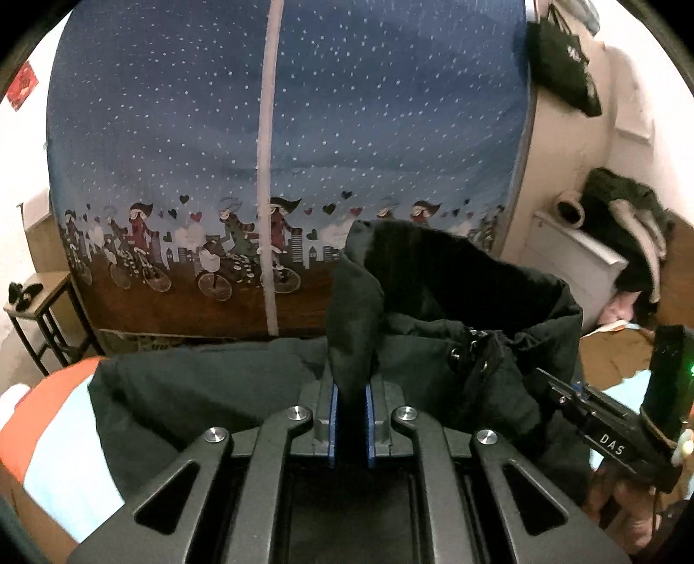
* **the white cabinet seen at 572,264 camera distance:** 67.4cm
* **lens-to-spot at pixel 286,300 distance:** 71.4cm
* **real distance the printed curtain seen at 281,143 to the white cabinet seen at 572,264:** 95.6cm
